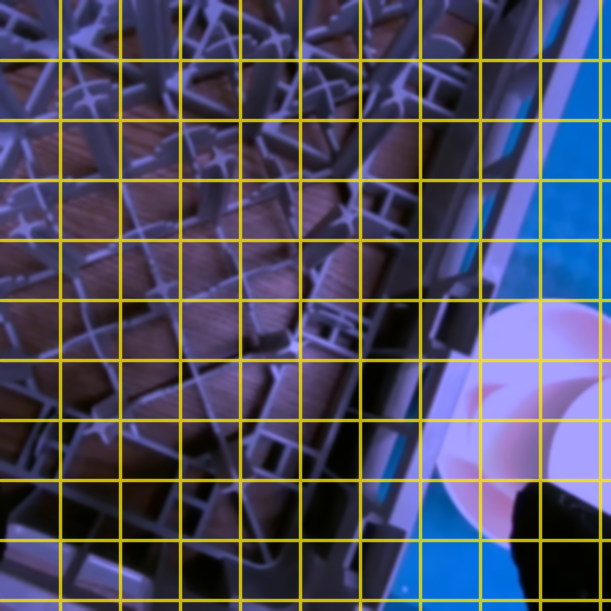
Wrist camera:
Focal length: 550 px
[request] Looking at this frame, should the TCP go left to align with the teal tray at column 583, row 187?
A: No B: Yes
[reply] A
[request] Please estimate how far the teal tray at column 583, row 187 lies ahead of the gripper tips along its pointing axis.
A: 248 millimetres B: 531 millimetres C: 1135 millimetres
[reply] A
